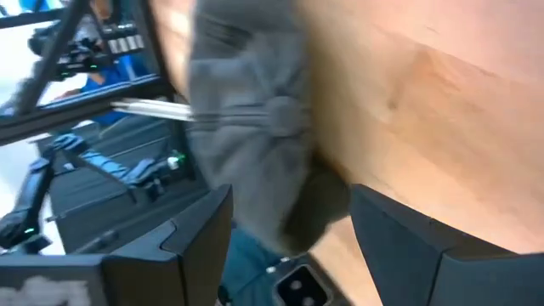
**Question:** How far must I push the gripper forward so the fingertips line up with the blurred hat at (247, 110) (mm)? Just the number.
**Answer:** 86

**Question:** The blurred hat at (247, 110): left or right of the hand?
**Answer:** left

